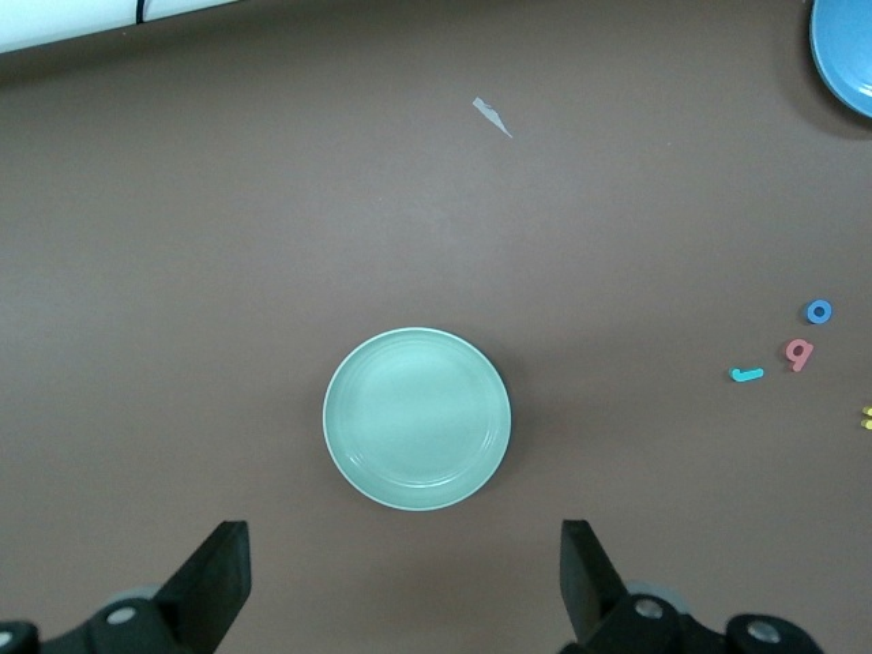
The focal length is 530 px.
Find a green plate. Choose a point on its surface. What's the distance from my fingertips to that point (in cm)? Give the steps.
Where the fingertips would meet: at (407, 532), depth ~ 16.4 cm
Green plate: at (416, 402), depth ~ 57.3 cm
Forward = object depth - fingertip depth = 57.3 - 16.4 = 40.9 cm
Right of the fingertips ~ -1.6 cm
Down from the fingertips ~ 1.3 cm
Distance = sqrt(forward**2 + right**2 + down**2) = sqrt(40.9**2 + (-1.6)**2 + 1.3**2) = 41.0 cm
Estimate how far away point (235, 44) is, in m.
0.544
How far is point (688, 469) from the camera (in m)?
0.573
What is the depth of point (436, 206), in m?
0.554
